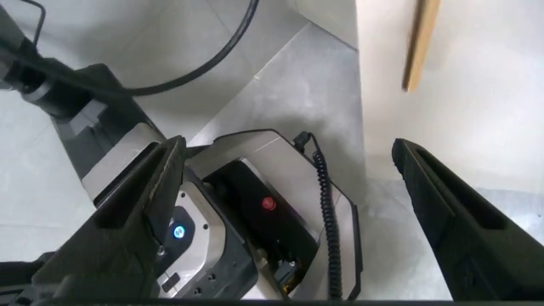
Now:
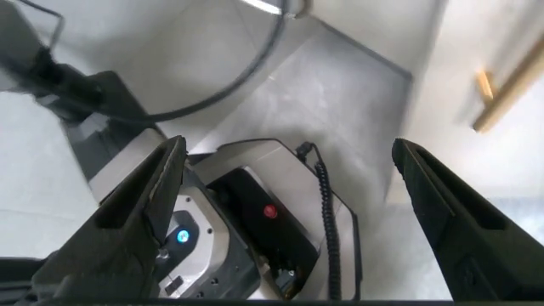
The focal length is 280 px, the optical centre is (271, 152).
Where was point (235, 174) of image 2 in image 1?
[233, 167]
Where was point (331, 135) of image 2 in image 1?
[328, 124]
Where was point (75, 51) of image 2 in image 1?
[61, 44]
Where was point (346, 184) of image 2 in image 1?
[345, 173]
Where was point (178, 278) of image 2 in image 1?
[175, 275]
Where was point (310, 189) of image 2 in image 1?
[309, 181]
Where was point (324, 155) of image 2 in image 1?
[322, 145]
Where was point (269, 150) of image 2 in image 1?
[266, 141]
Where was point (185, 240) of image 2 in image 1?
[181, 236]
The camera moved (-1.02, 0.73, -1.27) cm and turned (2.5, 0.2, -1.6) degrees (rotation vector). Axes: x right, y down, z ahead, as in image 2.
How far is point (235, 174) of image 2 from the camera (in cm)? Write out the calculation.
Same point in image 1: (233, 167)
Lens distortion: small
Without the rotation = (233, 167) rotated by (-2.5, -0.2, 1.6) degrees = (231, 178)
Disparity in x = 231 - 235 = -4 px, too small to triangulate
Depth by eye ≈ 70.3 cm
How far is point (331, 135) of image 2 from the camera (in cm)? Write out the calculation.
Same point in image 1: (328, 124)
Lens distortion: small
Without the rotation = (328, 124) rotated by (-2.5, -0.2, 1.6) degrees = (327, 138)
Disparity in x = 327 - 331 = -4 px, too small to triangulate
Depth by eye ≈ 82.3 cm
